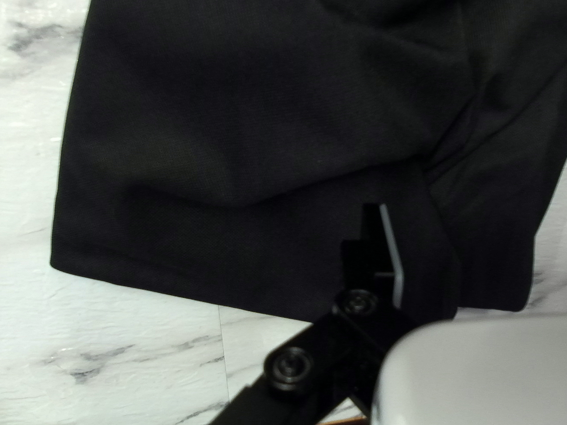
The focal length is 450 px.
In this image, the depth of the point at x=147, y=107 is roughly 19.4 cm.
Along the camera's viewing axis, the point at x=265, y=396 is 9.3 cm out.
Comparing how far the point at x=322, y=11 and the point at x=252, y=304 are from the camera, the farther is the point at x=252, y=304.
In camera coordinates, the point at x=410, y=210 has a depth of 21.7 cm.
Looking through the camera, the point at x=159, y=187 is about 20.3 cm away.
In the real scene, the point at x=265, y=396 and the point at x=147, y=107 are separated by 14.0 cm, point to point.
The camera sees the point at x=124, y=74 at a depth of 18.9 cm.
